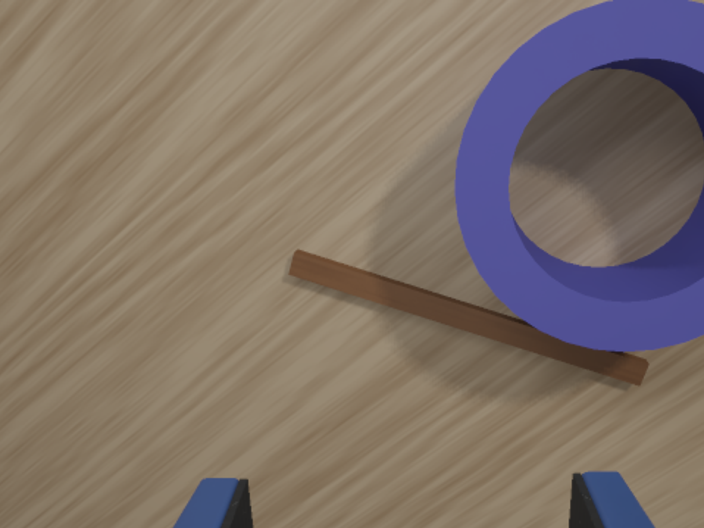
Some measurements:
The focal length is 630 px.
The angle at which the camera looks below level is 72 deg.
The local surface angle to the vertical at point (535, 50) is 90 deg.
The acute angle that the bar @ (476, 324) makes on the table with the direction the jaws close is 17 deg.
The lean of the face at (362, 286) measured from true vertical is 90 deg.
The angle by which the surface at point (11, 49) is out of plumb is 90 deg.
